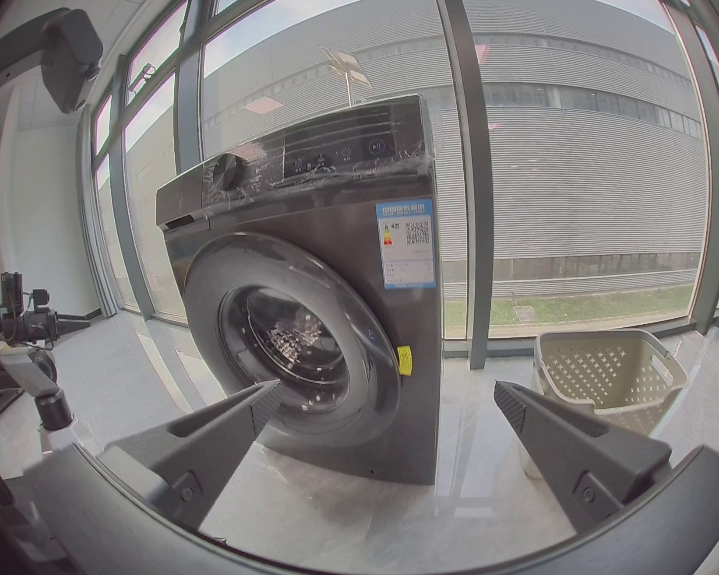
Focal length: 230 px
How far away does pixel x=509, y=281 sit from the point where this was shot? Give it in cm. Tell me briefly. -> From the lens, pixel x=509, y=281 is about 79.6 centimetres away.
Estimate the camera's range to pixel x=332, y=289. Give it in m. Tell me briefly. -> The camera sees pixel x=332, y=289 at a depth of 0.324 metres.
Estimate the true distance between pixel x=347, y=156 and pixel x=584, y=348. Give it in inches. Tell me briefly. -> The distance from pixel x=347, y=156 to pixel x=584, y=348 is 28.8 inches.
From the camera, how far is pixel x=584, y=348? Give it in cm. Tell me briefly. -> Pixel x=584, y=348 appears at a camera distance of 43.8 centimetres.
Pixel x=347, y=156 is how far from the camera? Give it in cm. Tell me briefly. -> The distance between the lens and pixel x=347, y=156 is 24.0 centimetres.
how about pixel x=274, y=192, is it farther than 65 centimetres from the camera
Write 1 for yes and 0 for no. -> 0
